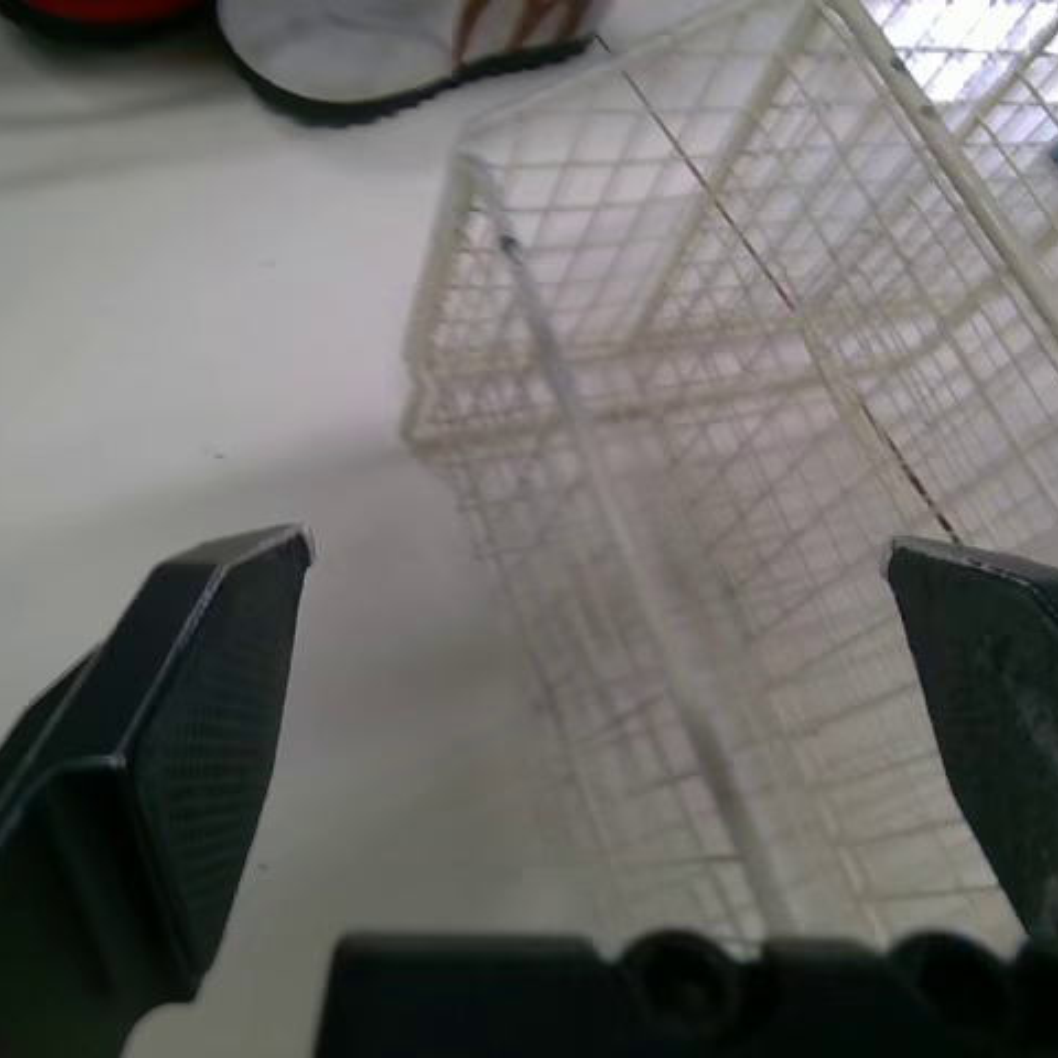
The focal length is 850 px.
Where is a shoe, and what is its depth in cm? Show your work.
Pixel: (329, 60)
Edges: (236, 62), (554, 62)
Apparent size = 554 - 236 = 318 px
Actual size: about 11.7 cm
Distance from the camera = focal length * actual size / apparent size = 850 * 11.7 / 318 = 31.3 cm
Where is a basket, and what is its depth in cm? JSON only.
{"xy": [814, 281], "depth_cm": 30.3}
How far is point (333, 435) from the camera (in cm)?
22.5
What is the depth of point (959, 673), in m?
0.085
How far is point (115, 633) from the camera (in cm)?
6.8
